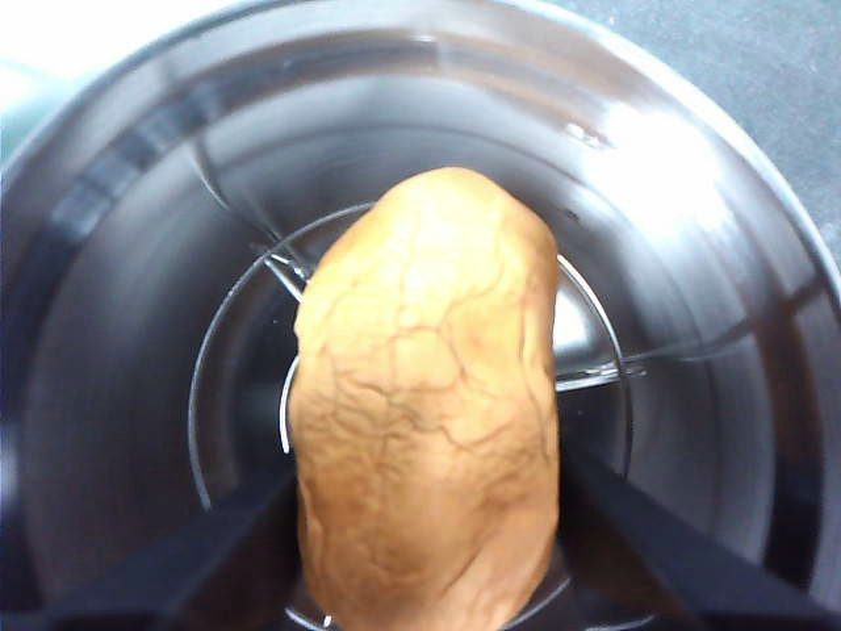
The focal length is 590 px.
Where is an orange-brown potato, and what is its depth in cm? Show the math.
Position in the image: (427, 422)
Opposite edges: (289, 398), (555, 398)
Span in the image = 555 − 289 = 266 px
Physical span ≈ 4.5 cm
Distance = focal length × physical span / span in the image = 590 × 4.5 / 266 = 10.0 cm
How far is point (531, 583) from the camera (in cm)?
9.5
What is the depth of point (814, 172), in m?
0.225
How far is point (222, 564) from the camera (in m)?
0.080
